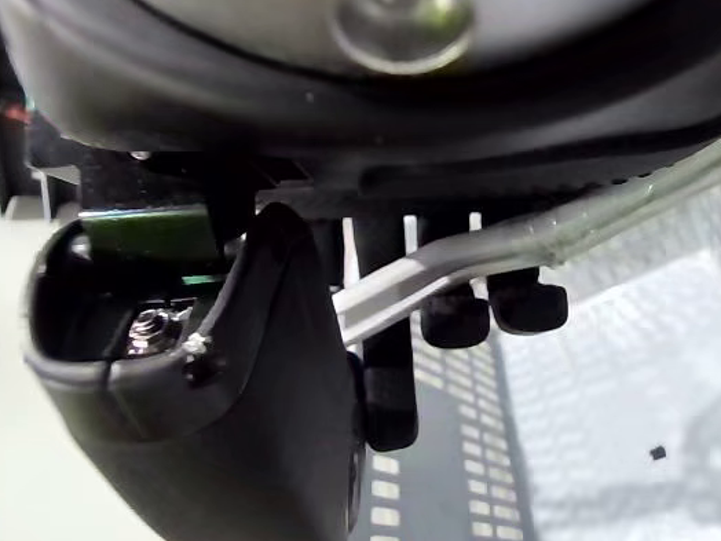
In camera coordinates, pixel (579, 205) has a depth of 8.5 cm.
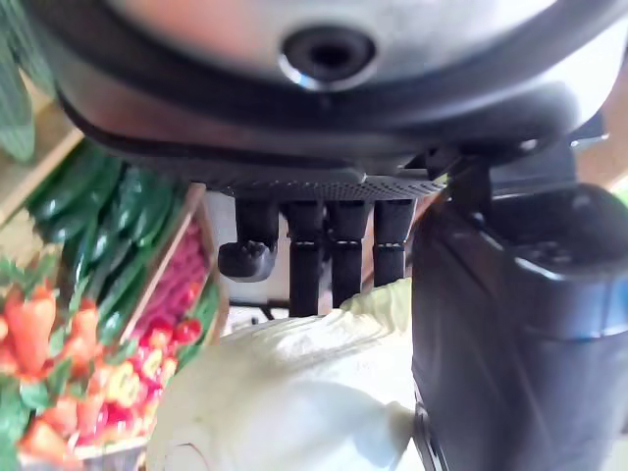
In camera coordinates, the cabbage @ (286, 392) has a depth of 7.8 cm.
